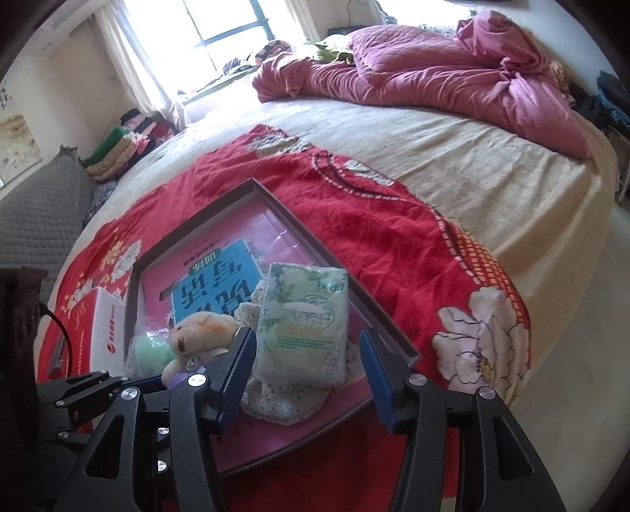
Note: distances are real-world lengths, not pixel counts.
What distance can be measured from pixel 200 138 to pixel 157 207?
0.578 meters

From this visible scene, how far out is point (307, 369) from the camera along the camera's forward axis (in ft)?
0.420

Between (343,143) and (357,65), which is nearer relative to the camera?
(343,143)

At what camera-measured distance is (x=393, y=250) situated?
20.6 centimetres

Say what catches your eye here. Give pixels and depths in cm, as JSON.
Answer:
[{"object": "floral fabric scrunchie", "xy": [284, 406], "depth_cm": 13.7}, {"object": "green-white plastic tissue pack", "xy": [305, 321], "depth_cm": 14.2}]

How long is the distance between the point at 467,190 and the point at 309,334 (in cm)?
23.9

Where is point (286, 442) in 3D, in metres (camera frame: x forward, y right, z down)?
(0.132, -0.016, 0.115)

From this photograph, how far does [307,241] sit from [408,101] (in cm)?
46.0

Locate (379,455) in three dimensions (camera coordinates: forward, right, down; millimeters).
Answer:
(115, 43, 117)

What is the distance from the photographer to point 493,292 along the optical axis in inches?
5.63

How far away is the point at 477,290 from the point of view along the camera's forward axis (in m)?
0.150

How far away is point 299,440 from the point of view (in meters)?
0.130

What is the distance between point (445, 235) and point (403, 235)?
39 millimetres

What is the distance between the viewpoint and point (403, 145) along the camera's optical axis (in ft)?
1.040

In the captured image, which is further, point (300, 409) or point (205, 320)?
point (205, 320)

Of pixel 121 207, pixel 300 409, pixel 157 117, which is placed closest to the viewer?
pixel 300 409

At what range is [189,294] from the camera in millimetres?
253

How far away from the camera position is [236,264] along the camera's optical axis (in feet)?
0.844
